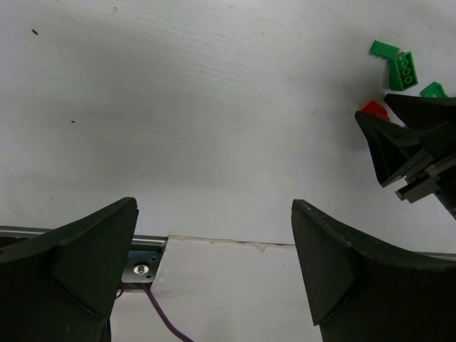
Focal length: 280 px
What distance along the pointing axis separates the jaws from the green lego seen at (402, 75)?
about 15.7 cm
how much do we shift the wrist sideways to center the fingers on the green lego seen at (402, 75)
right by 17.4 cm
